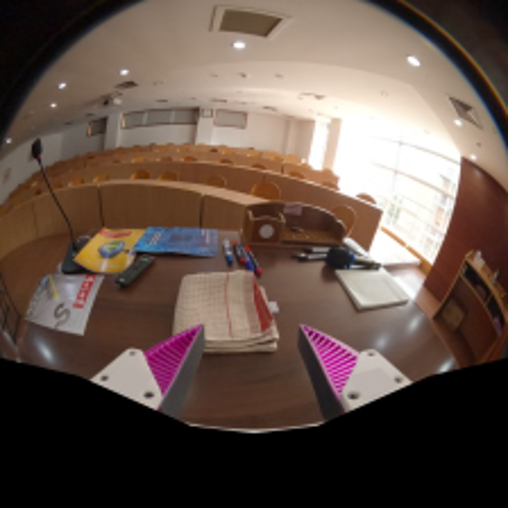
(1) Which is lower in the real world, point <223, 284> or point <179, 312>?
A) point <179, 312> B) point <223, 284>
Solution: A
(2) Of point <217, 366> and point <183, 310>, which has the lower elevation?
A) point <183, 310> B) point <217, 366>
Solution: B
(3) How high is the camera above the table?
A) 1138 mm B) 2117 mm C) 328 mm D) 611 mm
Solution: C
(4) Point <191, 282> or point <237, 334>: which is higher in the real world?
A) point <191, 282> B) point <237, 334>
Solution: A
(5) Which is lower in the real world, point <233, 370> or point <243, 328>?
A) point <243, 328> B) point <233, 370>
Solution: B
